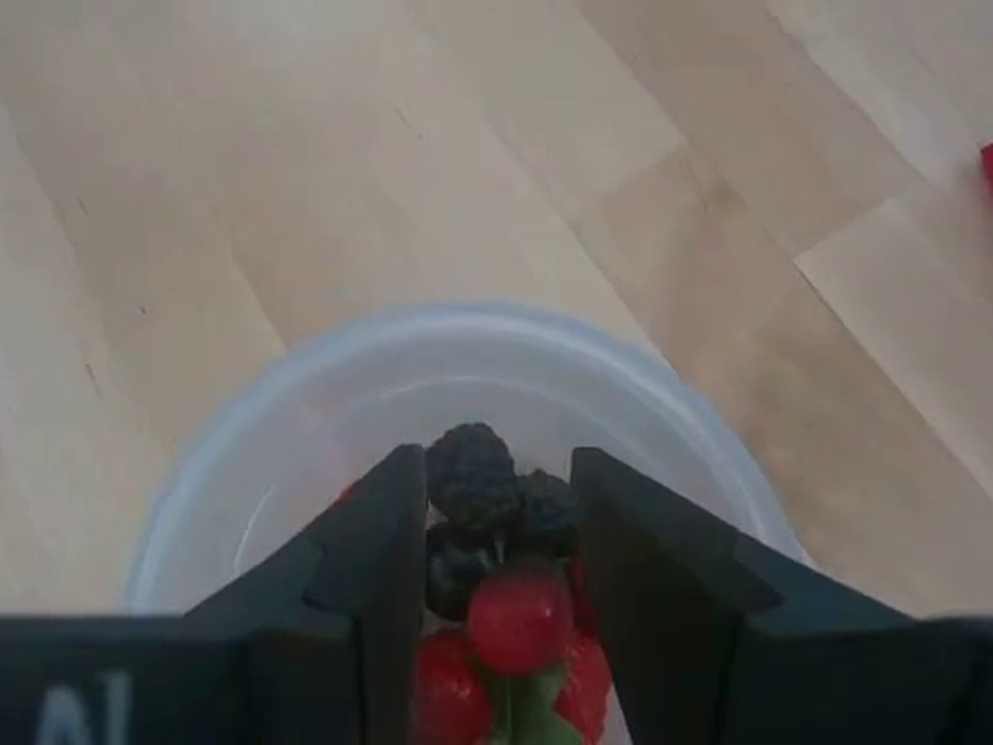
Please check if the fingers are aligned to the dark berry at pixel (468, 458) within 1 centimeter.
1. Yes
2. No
2.
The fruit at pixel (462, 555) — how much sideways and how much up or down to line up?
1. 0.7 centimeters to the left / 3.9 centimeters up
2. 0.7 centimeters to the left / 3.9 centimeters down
2.
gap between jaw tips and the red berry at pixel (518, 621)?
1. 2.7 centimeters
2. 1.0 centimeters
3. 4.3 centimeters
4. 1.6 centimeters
3.
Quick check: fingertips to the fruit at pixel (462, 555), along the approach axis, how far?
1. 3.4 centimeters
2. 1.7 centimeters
1.
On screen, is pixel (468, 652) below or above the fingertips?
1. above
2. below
2.
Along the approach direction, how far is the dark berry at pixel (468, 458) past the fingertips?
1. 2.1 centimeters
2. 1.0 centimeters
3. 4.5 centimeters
3.
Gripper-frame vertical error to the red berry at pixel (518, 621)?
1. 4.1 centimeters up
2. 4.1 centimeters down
2.
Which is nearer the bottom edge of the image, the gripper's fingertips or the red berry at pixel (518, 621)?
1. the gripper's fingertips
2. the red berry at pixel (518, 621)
2.
